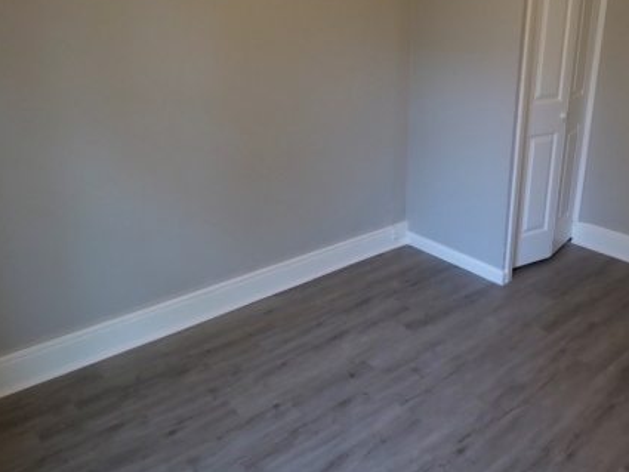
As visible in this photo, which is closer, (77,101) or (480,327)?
(77,101)

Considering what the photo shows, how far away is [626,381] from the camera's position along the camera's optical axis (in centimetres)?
248

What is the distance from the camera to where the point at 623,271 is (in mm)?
3371

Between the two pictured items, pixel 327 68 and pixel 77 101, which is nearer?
pixel 77 101

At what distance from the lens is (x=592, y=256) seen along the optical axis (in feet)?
11.7

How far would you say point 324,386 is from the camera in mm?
2545

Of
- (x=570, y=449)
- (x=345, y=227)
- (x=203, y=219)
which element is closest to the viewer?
(x=570, y=449)

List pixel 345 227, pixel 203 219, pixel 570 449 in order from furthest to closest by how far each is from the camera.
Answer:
pixel 345 227 → pixel 203 219 → pixel 570 449

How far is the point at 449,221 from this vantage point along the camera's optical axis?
11.4ft

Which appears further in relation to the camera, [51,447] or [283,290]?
[283,290]

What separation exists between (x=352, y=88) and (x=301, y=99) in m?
0.37

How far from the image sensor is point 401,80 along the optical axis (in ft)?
11.0

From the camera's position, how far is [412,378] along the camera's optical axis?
2.57 meters

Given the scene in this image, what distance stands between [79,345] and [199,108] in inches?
46.3

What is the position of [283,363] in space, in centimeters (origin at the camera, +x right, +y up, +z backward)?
(-13, -57, -271)

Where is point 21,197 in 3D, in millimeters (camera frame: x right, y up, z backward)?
(-1142, 168, -2350)

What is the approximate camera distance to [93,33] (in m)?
2.29

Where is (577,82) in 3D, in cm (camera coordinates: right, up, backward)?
(162, 94, -323)

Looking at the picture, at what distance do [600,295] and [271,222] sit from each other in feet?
6.23

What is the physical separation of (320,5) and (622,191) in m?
2.20

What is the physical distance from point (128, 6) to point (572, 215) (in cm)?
298

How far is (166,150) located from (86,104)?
1.30ft

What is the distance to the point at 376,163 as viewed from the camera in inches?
136
